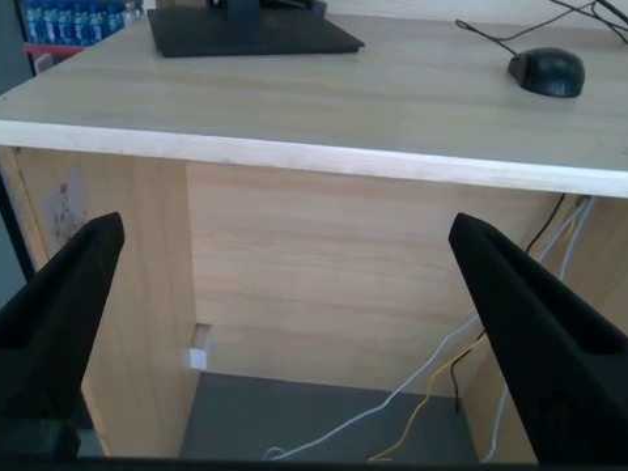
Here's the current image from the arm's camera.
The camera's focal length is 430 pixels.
how long the black mouse at <544, 69> is?
Options: 45 millimeters | 97 millimeters | 142 millimeters | 66 millimeters
Answer: 66 millimeters
